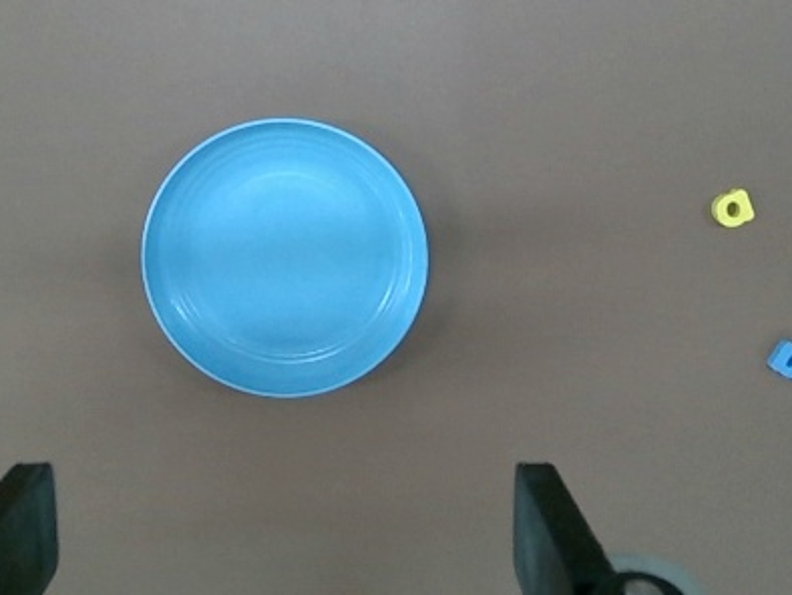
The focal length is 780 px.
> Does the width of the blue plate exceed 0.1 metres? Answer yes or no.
Yes
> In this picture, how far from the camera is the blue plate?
The blue plate sits 0.55 metres from the camera.
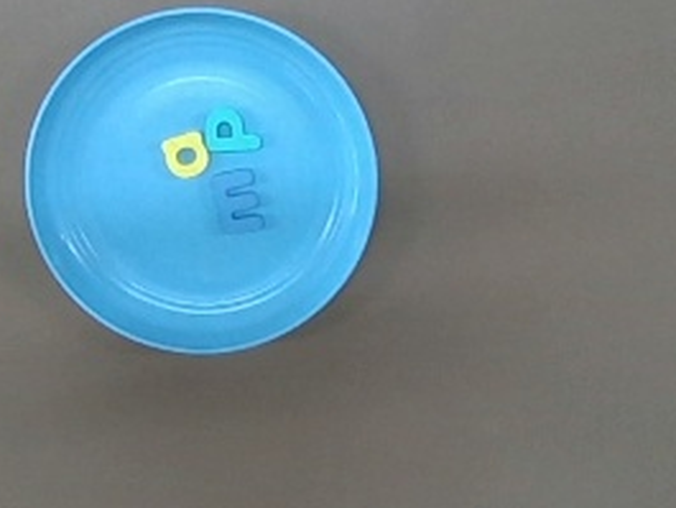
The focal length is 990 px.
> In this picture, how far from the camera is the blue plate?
The blue plate sits 0.57 metres from the camera.
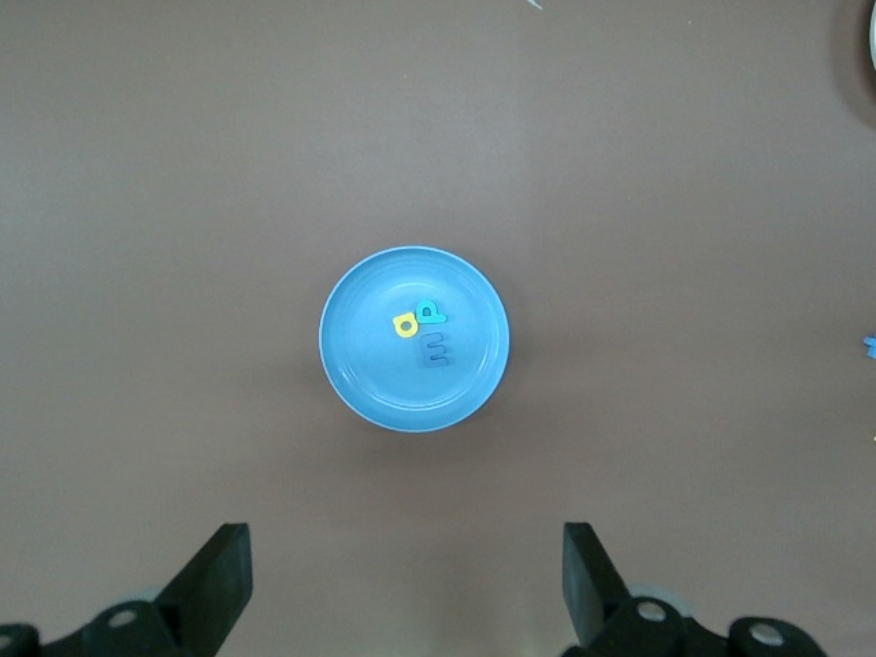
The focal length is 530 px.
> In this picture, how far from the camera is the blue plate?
The blue plate sits 0.57 metres from the camera.
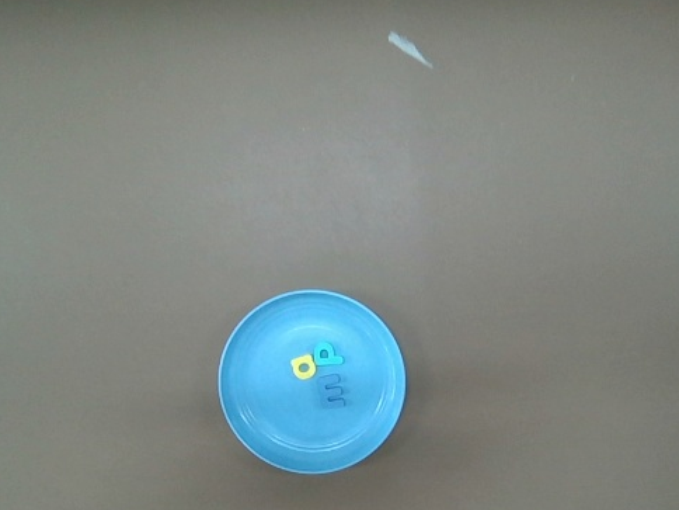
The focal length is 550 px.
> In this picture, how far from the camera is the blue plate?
The blue plate sits 0.59 metres from the camera.
